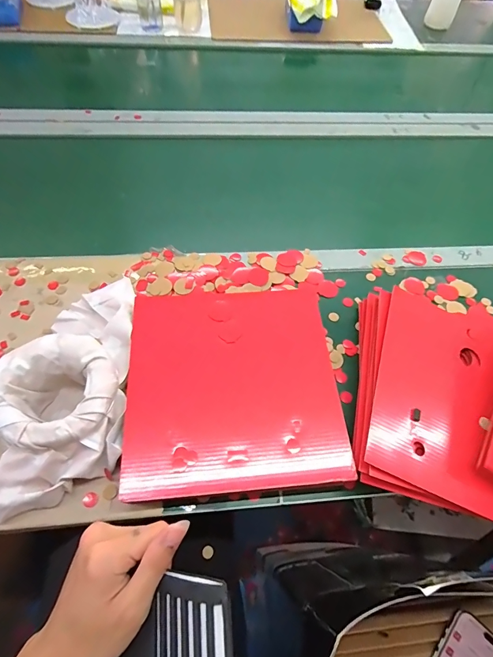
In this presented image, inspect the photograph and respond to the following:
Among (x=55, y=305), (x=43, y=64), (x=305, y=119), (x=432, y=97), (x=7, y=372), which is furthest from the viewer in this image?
(x=432, y=97)

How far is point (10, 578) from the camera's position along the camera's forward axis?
66.4 centimetres

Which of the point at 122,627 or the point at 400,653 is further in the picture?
the point at 400,653

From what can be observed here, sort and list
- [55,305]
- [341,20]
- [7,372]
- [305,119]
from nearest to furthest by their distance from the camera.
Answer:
[7,372] → [55,305] → [305,119] → [341,20]

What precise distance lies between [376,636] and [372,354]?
0.305m

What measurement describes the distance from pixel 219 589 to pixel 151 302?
0.970ft

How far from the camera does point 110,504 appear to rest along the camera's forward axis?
0.344 metres

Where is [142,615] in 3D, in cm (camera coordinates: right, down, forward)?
(-7.0, 19.2, 23.4)

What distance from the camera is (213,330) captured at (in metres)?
0.410

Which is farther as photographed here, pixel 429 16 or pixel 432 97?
pixel 432 97

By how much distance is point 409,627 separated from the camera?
38.5 centimetres

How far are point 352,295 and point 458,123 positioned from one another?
0.553 meters

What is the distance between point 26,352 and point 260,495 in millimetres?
276

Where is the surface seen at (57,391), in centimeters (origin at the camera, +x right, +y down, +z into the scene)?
(-21.1, 7.0, 39.1)

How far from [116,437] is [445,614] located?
0.409 m

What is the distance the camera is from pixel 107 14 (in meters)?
0.859

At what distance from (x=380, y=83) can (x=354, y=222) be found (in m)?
0.698

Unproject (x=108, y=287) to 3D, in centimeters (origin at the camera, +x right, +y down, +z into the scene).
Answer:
(-18.7, -5.6, 47.4)

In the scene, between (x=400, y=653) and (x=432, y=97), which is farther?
(x=432, y=97)

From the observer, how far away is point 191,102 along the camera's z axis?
100.3 centimetres

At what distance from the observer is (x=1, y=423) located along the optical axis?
32.6 cm

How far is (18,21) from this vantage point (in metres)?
0.818

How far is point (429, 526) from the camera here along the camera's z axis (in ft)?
2.994
